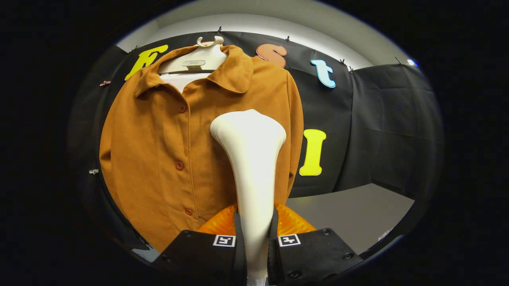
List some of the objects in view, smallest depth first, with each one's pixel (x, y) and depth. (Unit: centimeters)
brown button-up jacket: [162, 165]; 16.9 cm
white clothes hanger: [206, 58]; 18.5 cm
yellow letter: [315, 138]; 71.9 cm

